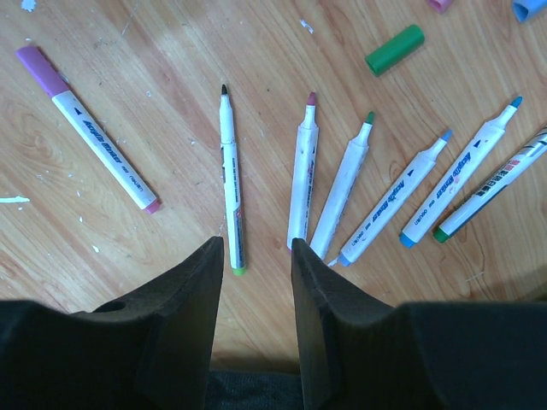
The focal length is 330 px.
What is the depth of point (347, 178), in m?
0.211
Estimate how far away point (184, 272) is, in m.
0.101
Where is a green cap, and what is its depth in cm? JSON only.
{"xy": [411, 38], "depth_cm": 17.8}
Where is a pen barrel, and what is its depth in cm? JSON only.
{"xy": [67, 102], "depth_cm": 20.2}
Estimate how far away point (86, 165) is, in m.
0.229
